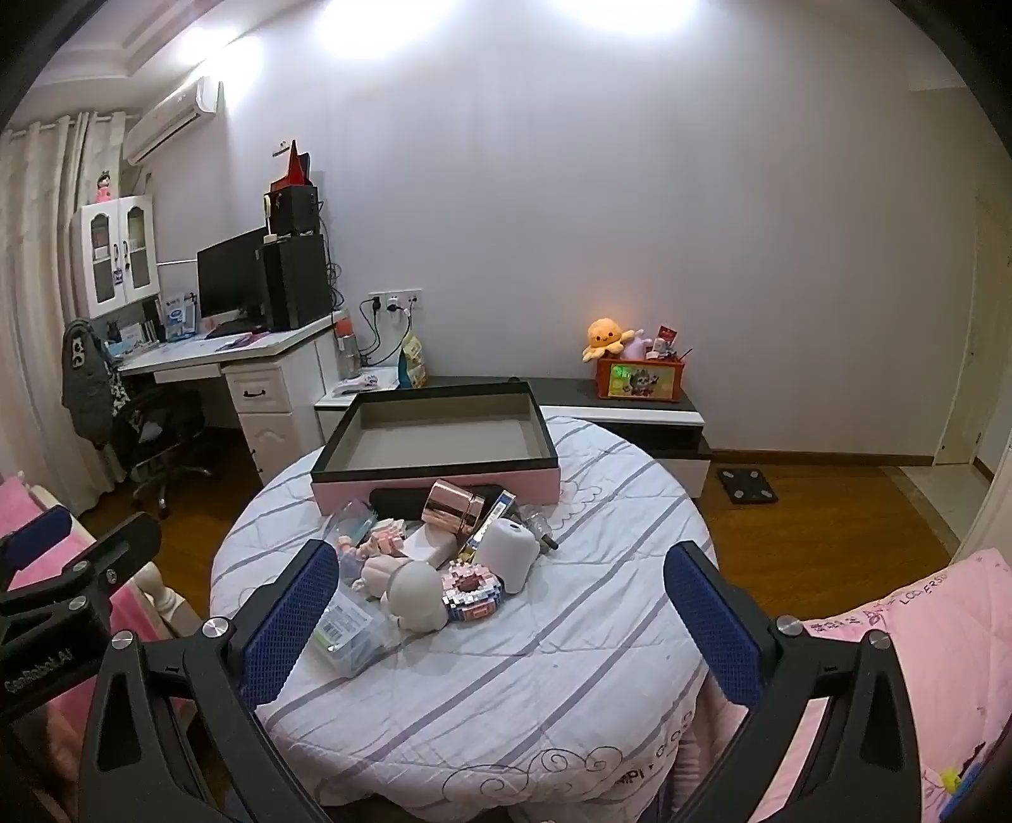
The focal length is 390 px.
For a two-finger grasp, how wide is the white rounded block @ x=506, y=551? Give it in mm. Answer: Approximately 57 mm
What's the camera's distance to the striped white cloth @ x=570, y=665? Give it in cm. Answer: Approximately 25.6 cm
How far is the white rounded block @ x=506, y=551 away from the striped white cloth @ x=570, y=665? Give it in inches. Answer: Approximately 4.4 in
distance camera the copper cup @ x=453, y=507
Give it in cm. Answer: Approximately 36.2 cm
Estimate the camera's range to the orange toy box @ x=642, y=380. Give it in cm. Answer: Approximately 138.0 cm
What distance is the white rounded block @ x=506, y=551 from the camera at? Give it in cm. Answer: Approximately 32.6 cm
